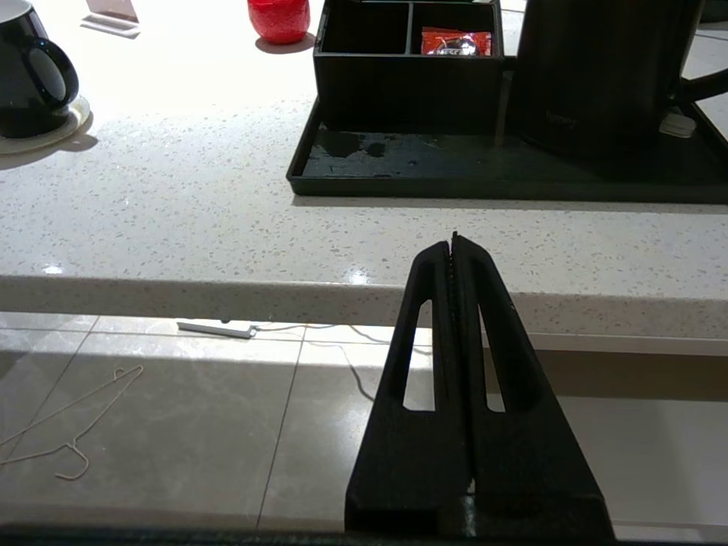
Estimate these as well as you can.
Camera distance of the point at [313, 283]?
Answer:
The point at [313, 283] has a depth from the camera of 303 millimetres.
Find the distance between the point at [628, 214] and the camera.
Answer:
The range from the camera to the point at [628, 214] is 335 millimetres.
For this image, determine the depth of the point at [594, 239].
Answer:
The z-distance from the camera to the point at [594, 239] is 319 millimetres.
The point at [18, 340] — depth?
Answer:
By my estimate, the point at [18, 340] is 1434 millimetres from the camera.
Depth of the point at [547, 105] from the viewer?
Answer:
The point at [547, 105] lies at roughly 379 millimetres from the camera.
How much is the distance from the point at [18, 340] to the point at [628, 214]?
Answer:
As the crow flies, the point at [18, 340] to the point at [628, 214] is 1594 millimetres.
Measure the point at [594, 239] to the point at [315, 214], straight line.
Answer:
The distance of the point at [594, 239] from the point at [315, 214] is about 193 millimetres.
